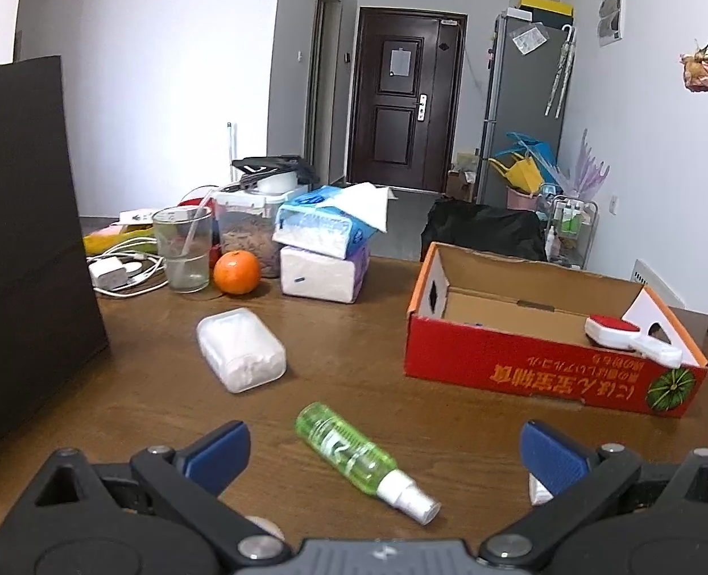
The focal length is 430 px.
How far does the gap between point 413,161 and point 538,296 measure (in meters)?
4.384

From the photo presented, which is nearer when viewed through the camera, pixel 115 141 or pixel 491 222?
pixel 491 222

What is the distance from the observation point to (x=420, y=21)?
4.007m

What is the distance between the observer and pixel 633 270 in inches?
55.80

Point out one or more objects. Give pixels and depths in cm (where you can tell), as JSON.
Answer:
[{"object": "green spray bottle", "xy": [361, 461], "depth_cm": 28.3}, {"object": "black paper bag", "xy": [3, 259]}, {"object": "red cardboard box", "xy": [532, 373], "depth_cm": 38.0}, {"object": "red-and-white brush", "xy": [626, 336], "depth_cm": 39.6}]

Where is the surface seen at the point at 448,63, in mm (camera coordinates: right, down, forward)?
(997, -2505, 4167)

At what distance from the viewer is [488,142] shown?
284.7 cm

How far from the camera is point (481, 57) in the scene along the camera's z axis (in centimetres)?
404.5

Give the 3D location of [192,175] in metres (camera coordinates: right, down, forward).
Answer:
(-1.182, -0.824, 2.881)

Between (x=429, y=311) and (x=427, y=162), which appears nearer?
(x=429, y=311)

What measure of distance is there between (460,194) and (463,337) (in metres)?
3.939

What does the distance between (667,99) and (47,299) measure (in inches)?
73.31

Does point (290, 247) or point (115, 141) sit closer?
point (290, 247)

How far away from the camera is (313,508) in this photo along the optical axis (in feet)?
0.892

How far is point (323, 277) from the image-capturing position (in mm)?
550

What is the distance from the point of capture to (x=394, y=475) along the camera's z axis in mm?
272

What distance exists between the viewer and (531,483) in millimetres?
284

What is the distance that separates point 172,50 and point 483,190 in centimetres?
252.7
